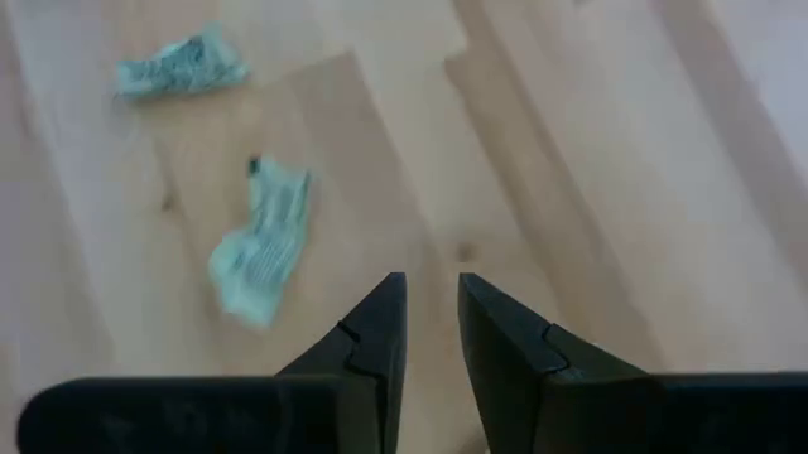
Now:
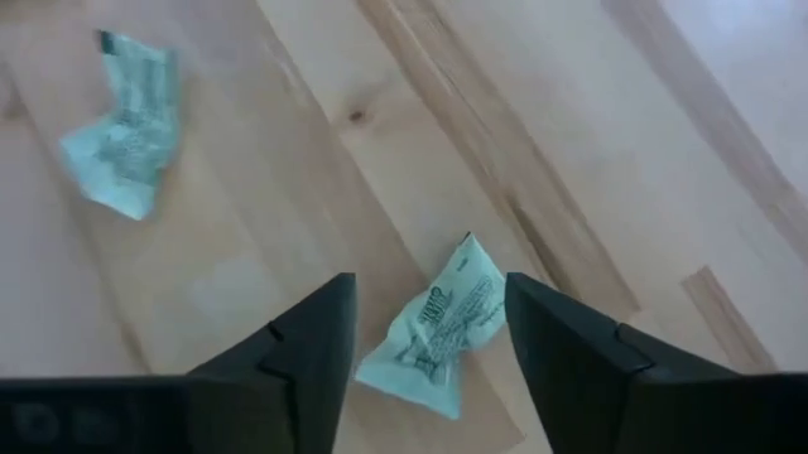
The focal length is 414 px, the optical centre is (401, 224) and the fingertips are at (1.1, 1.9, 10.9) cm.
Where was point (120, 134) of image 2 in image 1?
[252, 249]
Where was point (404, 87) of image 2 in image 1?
[514, 229]
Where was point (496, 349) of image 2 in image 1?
out of view
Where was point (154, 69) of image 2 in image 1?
[289, 196]
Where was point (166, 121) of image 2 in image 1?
[291, 239]
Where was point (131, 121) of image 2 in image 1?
[264, 239]
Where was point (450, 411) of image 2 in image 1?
out of view
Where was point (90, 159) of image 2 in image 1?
[227, 271]
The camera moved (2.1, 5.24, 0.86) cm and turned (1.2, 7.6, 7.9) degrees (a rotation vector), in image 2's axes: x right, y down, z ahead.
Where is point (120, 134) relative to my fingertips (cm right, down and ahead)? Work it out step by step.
In image 1: (252, 249)
Lens distortion: small
Without the rotation = (252, 249) rotated by (-1.2, -7.6, -7.9) degrees = (192, 285)
Parallax in y = 285 − 134 = 151 px
Pixels from centre = 285 − 224 = 61 px
Depth = (focal length × move down − pixels from centre × move ahead) ÷ parallax = (414 × 5.24 − 61 × 0.86) ÷ 151 = (2169.36 − 52.46) ÷ 151 = 2116.9 ÷ 151 = 14.0 cm
Right of the camera = (x − centre x) × depth ÷ focal length = (120 − 401) × 14.0 ÷ 414 = -9.5 cm
Down from the camera = (y − centre y) × depth ÷ focal length = (134 − 224) × 14.0 ÷ 414 = -3.0 cm
Offset = (right, down, depth) − fingertips = (-9.5, -3.0, 14.0) − (1.1, 1.9, 10.9) = (-10.6, -4.9, 3.1) cm
Would closing now pinch that exact spot? no
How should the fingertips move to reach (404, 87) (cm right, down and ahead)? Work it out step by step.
In image 1: (514, 229)
Lens distortion: small
Without the rotation = (514, 229) rotated by (-1.2, -7.6, -7.9) degrees = (457, 226)
Parallax in y = 226 − 87 = 139 px
Pixels from centre = 226 − 224 = 2 px
Depth = (focal length × move down − pixels from centre × move ahead) ÷ parallax = (414 × 5.24 − 2 × 0.86) ÷ 139 = (2169.36 − 1.72) ÷ 139 = 2167.64 ÷ 139 = 15.6 cm
Right of the camera = (x − centre x) × depth ÷ focal length = (404 − 401) × 15.6 ÷ 414 = 0.1 cm
Down from the camera = (y − centre y) × depth ÷ focal length = (87 − 224) × 15.6 ÷ 414 = -5.2 cm
Offset = (right, down, depth) − fingertips = (0.1, -5.2, 15.6) − (1.1, 1.9, 10.9) = (-1.0, -7.1, 4.7) cm
Would closing now pinch that exact spot? no
